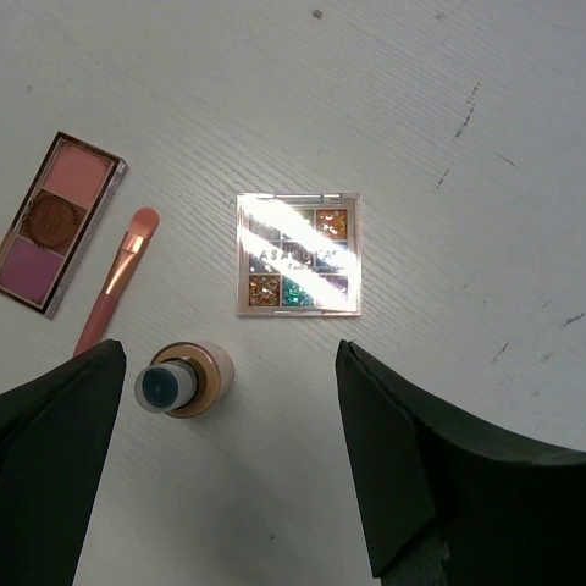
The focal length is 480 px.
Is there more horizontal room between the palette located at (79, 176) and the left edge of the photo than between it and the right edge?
no
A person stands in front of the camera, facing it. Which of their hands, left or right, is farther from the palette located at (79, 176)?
left
